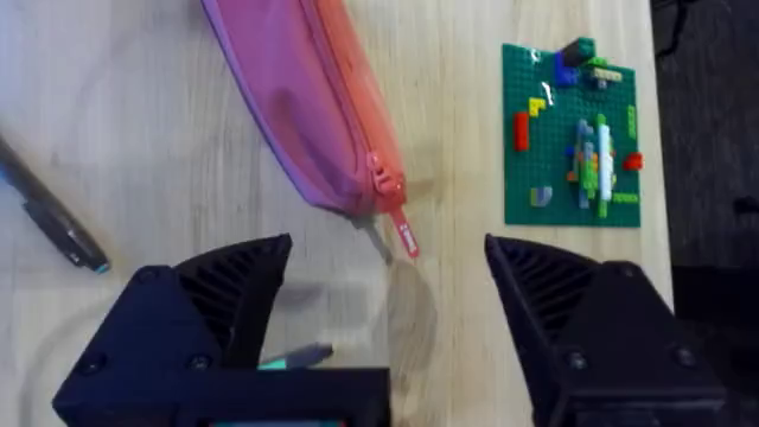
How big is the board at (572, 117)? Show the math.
True size ≈ 16.4 cm
Opposite edges: (571, 43), (574, 226)
Size in the image = √((574 − 571)² + (226 − 43)²) = 183 px
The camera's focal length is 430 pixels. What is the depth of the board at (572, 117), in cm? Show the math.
Depth = focal length × true size ÷ size in the image = 430 × 16.4 ÷ 183 = 38.5 cm
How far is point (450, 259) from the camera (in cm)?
35.5
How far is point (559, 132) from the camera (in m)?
0.400
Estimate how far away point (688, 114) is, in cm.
179.5
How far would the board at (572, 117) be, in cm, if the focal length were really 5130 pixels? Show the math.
Depth = focal length × true size ÷ size in the image = 5130 × 16.4 ÷ 183 = 459.7 cm
